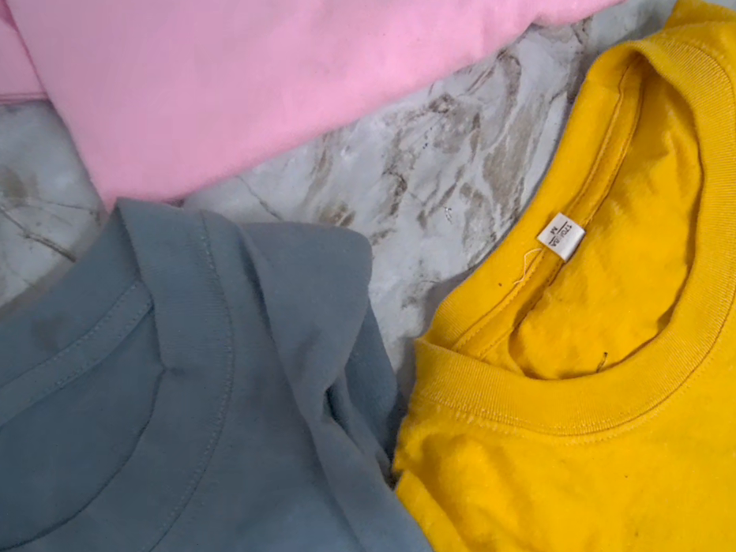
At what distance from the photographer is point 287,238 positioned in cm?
18.5

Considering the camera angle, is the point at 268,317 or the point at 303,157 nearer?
the point at 268,317

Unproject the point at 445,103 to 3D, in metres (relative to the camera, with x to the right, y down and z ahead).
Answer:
(0.034, -0.067, 0.235)

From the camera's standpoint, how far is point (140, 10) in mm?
222

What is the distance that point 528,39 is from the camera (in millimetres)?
244

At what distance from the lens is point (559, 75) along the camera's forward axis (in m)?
0.24

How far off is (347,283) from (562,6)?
0.14 meters

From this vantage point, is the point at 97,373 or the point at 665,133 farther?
the point at 665,133

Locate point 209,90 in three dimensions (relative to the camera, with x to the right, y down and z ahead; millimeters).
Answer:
(-58, -64, 218)

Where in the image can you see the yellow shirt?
[734,395]

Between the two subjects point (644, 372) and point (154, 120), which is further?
point (154, 120)

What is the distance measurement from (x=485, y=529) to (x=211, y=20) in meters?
0.20

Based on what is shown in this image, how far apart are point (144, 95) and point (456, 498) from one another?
181 mm

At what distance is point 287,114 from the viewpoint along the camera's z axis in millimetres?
217

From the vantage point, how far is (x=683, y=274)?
0.673ft

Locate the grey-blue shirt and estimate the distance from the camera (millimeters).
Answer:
[78,517], 180 millimeters

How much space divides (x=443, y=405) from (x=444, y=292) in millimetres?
47

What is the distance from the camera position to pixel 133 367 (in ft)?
0.62

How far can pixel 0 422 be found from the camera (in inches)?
7.26
